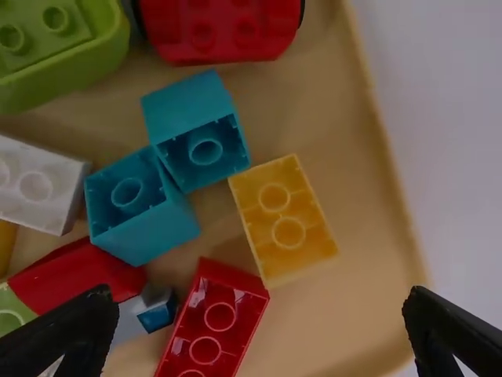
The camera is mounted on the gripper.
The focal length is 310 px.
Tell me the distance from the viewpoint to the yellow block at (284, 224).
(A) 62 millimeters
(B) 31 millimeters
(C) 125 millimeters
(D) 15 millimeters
(C) 125 millimeters
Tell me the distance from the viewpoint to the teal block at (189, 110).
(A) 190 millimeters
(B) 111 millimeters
(B) 111 millimeters
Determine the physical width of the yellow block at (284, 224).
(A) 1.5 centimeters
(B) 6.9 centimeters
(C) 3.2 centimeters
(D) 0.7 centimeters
(C) 3.2 centimeters
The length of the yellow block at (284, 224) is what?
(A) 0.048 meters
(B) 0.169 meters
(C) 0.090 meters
(A) 0.048 meters
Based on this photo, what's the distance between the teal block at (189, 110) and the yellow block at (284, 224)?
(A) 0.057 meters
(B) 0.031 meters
(A) 0.057 meters
